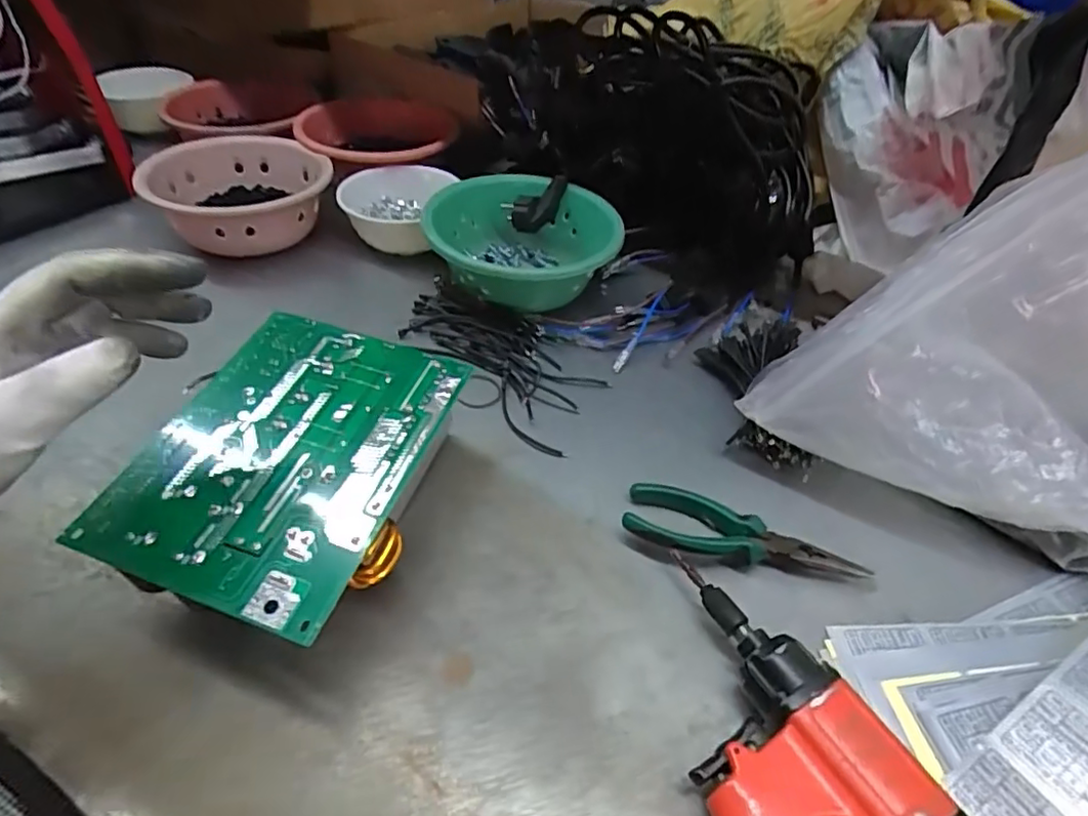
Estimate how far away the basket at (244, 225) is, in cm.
64.8
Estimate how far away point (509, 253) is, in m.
0.564
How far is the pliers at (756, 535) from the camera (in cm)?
40.9
